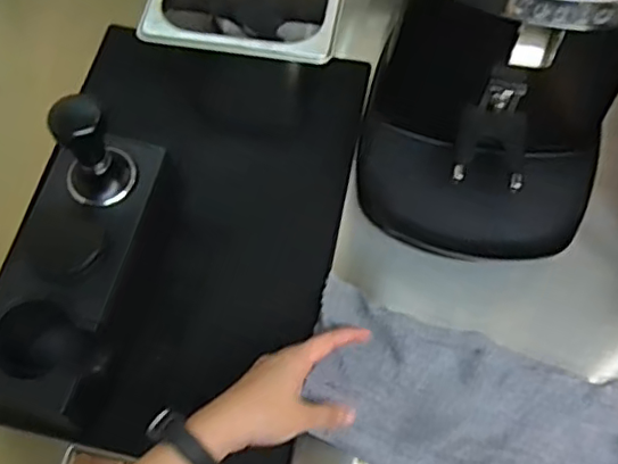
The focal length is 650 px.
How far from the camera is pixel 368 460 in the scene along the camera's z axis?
496 millimetres

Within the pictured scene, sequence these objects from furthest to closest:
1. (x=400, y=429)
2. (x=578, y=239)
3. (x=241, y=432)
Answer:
(x=578, y=239)
(x=400, y=429)
(x=241, y=432)

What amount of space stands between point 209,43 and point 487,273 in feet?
2.102

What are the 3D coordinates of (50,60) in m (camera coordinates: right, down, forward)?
(-0.398, -0.262, 0.977)

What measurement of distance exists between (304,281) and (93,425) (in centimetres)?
22.9

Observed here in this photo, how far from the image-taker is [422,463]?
0.495 m

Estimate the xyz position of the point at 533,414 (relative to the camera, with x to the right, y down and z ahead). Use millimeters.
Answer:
(176, 146, 528)

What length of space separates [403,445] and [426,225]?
19.6 cm

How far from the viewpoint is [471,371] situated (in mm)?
541

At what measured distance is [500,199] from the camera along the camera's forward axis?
1.942 ft

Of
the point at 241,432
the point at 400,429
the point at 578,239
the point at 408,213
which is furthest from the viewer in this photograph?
the point at 578,239

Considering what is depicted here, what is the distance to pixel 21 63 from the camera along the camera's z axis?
0.959m

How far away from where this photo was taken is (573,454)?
0.516 metres

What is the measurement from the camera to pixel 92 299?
0.487 meters

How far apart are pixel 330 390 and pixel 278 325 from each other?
0.110m

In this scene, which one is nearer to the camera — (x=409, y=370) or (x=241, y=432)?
(x=241, y=432)

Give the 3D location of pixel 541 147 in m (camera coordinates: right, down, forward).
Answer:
(0.198, -0.072, 0.590)

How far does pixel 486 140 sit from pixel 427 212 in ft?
0.260

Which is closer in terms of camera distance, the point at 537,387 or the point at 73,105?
the point at 73,105

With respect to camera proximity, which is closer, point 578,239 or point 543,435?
point 543,435

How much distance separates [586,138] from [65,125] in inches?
17.22

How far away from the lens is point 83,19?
94.7 cm

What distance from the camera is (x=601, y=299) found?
97.2 centimetres
